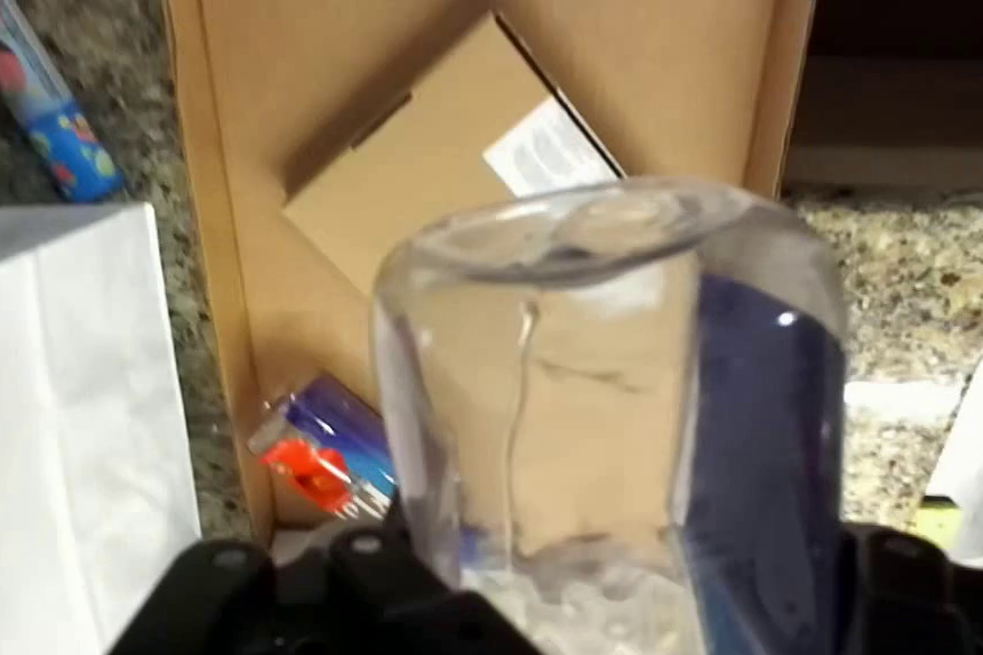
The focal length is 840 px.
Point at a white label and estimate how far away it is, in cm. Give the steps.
Position in the image: (542, 158)
Edges: (513, 193), (585, 135)
Size in the image = √((585 - 513)² + (193 - 135)²) = 92 px
True size ≈ 5.0 cm
Depth = focal length · true size / size in the image = 840 · 5.0 / 92 = 45.7 cm
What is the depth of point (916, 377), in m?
0.567
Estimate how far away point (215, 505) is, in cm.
64.5
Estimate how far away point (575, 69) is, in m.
0.470
